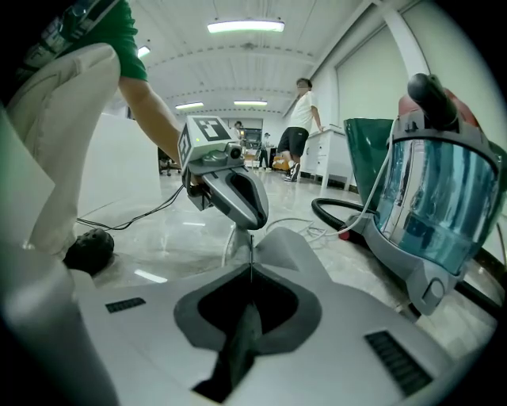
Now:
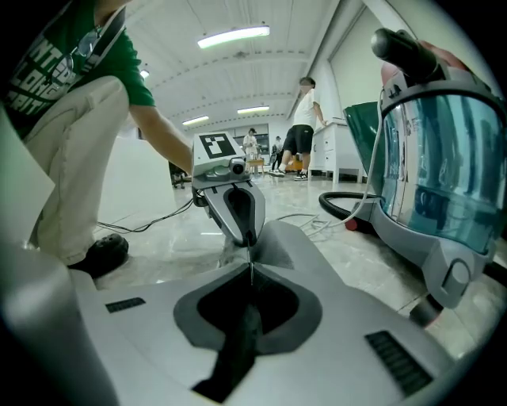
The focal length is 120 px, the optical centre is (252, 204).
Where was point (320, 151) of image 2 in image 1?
[312, 154]
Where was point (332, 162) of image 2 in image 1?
[323, 167]
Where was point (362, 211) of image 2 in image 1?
[357, 225]
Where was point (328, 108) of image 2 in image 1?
[327, 114]
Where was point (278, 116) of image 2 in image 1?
[274, 114]
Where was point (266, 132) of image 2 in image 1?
[260, 127]
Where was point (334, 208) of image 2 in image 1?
[328, 216]
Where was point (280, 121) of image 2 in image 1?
[275, 118]
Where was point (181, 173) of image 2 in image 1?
[168, 159]
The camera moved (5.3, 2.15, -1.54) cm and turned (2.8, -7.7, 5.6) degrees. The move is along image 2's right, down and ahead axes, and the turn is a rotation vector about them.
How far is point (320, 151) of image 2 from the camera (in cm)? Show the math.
Same point in image 1: (312, 154)
Lens distortion: too large to triangulate
Depth by eye: about 155.4 cm
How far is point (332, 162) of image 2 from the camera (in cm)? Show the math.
Same point in image 1: (323, 167)
Lens distortion: too large to triangulate
Depth by eye: about 130.8 cm
